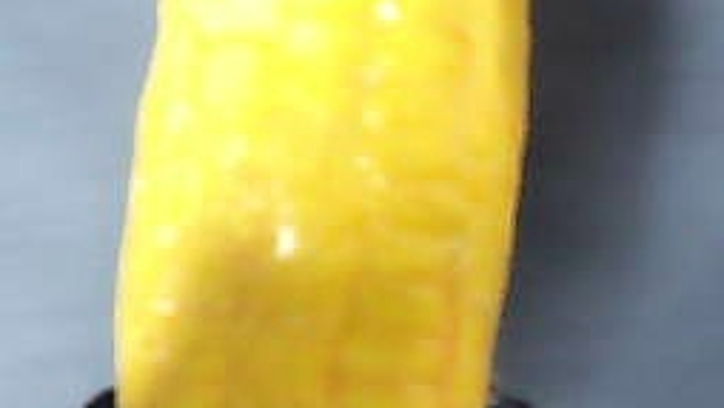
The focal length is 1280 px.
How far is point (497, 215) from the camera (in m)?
0.105
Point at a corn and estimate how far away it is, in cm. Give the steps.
Position in the image: (332, 115)
Edge pixels: (120, 268), (504, 292)
Size in pixels = sqrt((504 - 120)^2 + (292 - 268)^2) = 385 px
Actual size ≈ 3.2 cm
Distance = focal length * actual size / size in pixels = 1280 * 3.2 / 385 = 10.6 cm
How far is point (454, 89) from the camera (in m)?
0.102
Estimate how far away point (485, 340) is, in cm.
10.6
